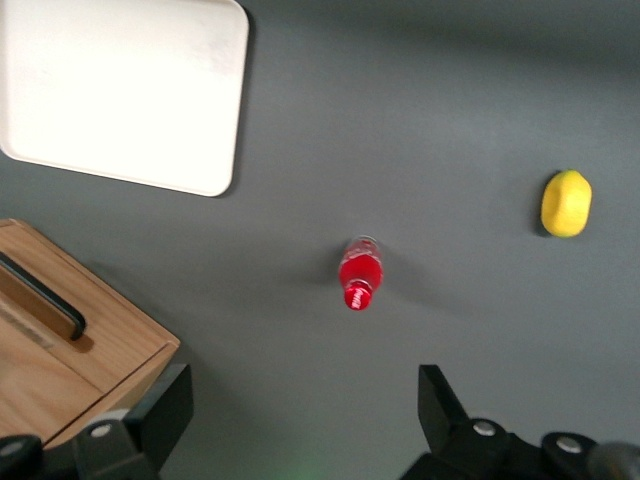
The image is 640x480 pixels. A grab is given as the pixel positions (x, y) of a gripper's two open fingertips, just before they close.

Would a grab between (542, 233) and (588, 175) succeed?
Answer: Yes

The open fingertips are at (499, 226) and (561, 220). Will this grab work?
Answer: No

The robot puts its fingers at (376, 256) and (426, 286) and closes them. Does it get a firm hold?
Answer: No

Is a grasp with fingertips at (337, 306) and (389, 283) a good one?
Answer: Yes

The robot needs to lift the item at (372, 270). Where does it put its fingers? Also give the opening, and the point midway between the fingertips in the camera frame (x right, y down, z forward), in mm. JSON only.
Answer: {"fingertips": [[336, 279], [382, 285]], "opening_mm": 50, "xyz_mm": [37, 45, 414]}

